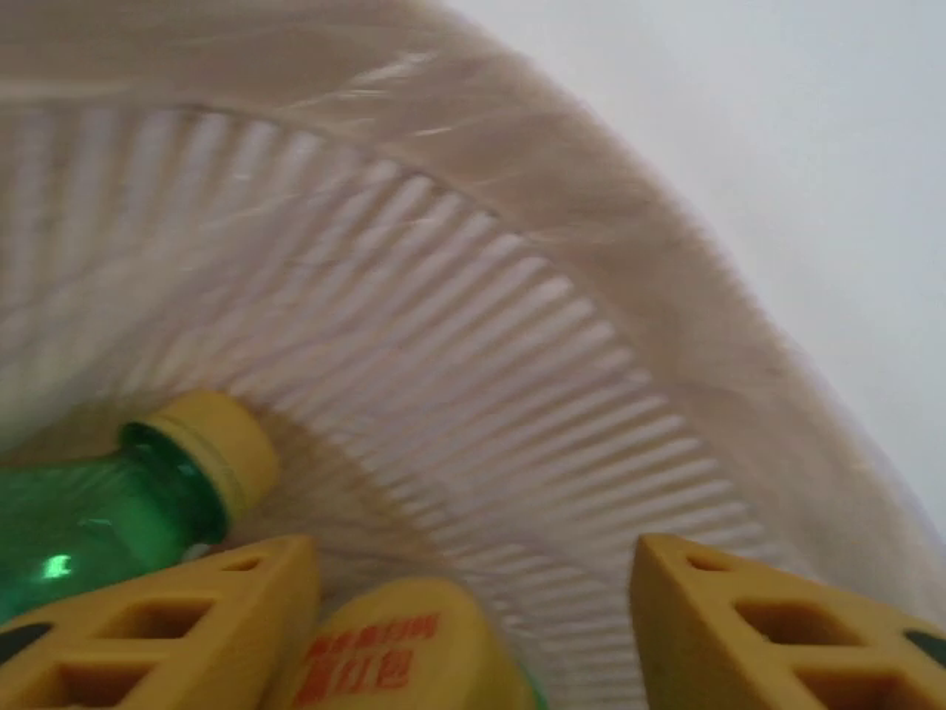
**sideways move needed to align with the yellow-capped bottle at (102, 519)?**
2.5 inches to the left

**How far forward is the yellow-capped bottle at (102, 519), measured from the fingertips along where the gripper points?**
0.3 inches

